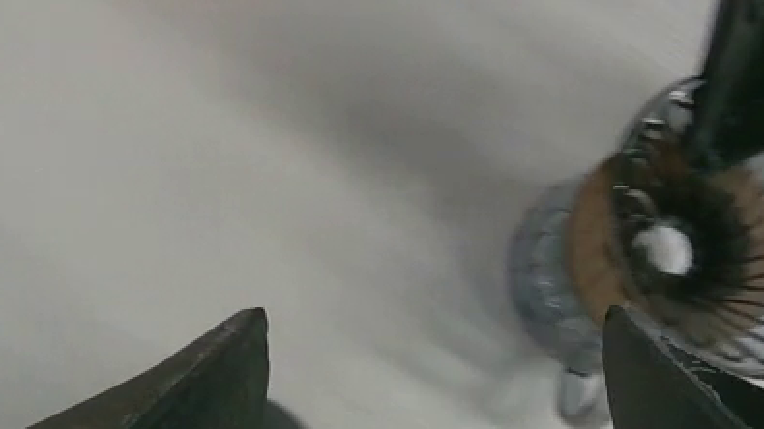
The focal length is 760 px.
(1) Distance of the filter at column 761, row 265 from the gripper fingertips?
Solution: 21.8 cm.
